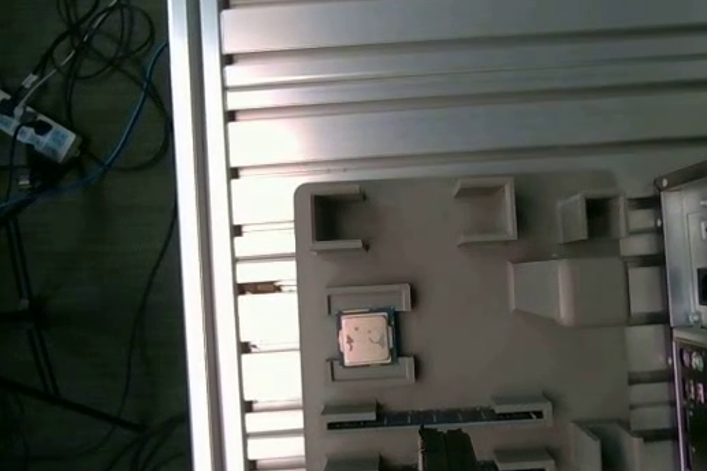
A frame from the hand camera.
[request] With the gripper opened to 6.4 cm, will the cpu fit between the fingers? (Y/N)
[reply] Y
[request] how far away is the cpu from the camera in this shot
[reply] 34.9 cm
[request] Distance of the memory stick from the lens?
[reply] 35.2 cm
